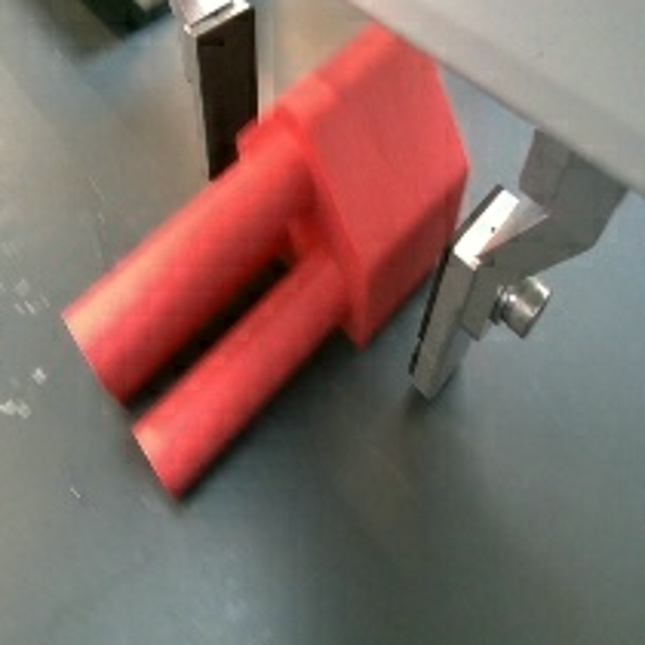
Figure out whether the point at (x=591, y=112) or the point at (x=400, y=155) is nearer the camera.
The point at (x=591, y=112)

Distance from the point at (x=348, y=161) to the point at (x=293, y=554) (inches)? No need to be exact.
3 inches

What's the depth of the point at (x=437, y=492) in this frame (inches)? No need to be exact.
5 inches

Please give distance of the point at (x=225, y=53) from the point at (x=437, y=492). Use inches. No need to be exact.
4 inches

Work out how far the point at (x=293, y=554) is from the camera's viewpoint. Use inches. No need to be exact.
5 inches

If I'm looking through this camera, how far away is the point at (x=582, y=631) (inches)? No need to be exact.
4 inches

